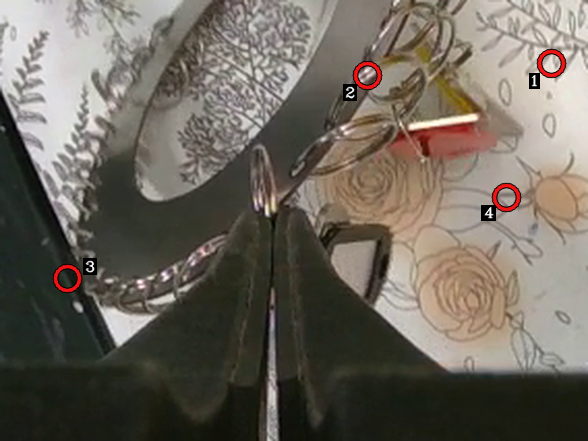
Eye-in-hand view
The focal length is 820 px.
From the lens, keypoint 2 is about 157mm away.
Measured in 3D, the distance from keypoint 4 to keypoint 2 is 91mm.
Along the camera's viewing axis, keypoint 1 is 227mm out.
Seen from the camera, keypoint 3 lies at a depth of 296mm.
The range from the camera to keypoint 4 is 233mm.
